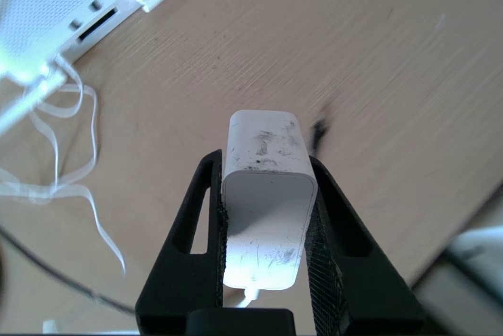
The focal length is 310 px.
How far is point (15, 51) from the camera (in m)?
0.344
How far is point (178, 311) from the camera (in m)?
0.066
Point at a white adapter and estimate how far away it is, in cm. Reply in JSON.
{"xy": [270, 186], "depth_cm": 9.5}
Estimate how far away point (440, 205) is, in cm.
34.5
